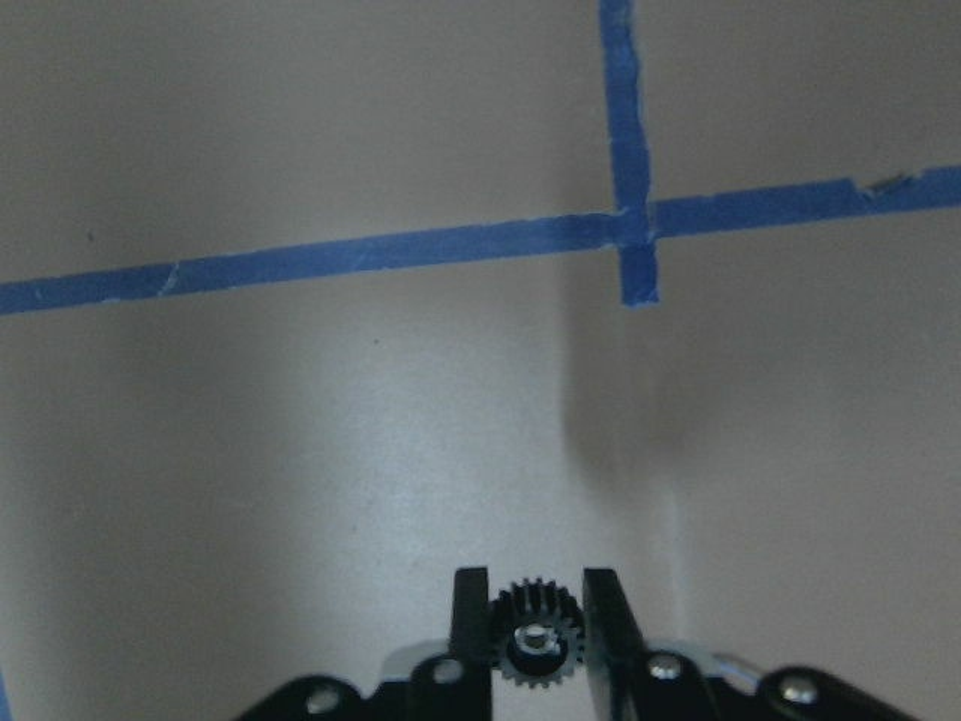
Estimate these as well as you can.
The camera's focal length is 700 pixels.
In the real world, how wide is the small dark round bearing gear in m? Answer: Approximately 0.016 m
